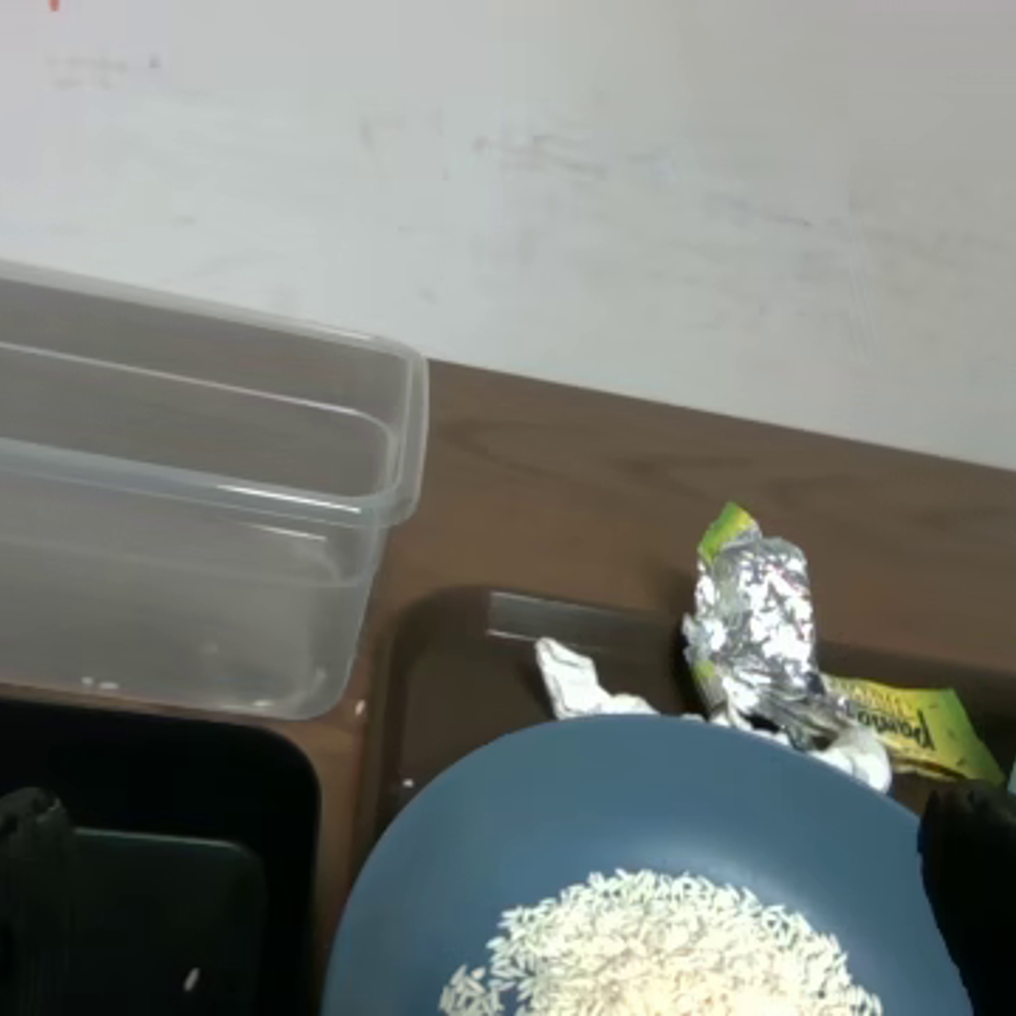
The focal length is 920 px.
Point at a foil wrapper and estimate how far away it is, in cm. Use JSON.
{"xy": [749, 630], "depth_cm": 36.4}
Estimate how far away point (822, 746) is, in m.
0.34
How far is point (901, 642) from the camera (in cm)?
45.9
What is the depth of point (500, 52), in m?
0.52
